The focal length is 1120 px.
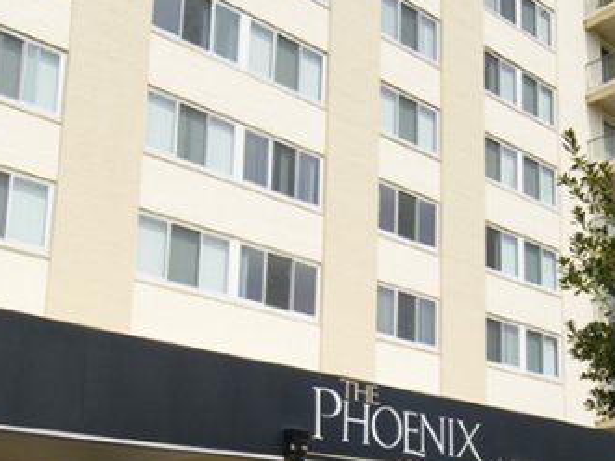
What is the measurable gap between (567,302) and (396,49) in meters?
9.37

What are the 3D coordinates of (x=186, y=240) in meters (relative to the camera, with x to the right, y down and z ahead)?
(-2.47, 0.24, 24.09)

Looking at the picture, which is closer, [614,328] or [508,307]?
[614,328]

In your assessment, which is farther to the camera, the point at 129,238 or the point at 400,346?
the point at 400,346

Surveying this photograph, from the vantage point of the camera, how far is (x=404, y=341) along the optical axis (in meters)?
27.9

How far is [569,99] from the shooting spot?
3616 centimetres

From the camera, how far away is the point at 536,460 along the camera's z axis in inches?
924

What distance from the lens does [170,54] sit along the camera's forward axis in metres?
25.2

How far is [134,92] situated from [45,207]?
133 inches

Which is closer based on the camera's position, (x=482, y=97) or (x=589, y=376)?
(x=589, y=376)

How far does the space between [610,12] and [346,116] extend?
43.7 feet

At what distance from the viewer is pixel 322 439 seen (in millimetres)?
19646

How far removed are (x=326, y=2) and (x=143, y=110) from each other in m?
7.06

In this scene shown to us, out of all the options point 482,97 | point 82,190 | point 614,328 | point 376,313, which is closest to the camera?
point 614,328

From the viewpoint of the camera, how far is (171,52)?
25249mm

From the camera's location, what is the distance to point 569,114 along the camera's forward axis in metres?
36.0

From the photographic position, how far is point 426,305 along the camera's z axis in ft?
94.8

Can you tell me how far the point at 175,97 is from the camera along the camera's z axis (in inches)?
984

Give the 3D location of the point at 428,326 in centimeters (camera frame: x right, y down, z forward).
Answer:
(313, 247, 2875)

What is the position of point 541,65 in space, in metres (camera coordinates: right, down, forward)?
(7.49, -5.25, 35.60)

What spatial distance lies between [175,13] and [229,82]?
72.7 inches

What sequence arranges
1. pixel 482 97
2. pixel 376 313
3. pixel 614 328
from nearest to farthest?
1. pixel 614 328
2. pixel 376 313
3. pixel 482 97

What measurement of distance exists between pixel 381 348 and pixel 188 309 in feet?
18.8
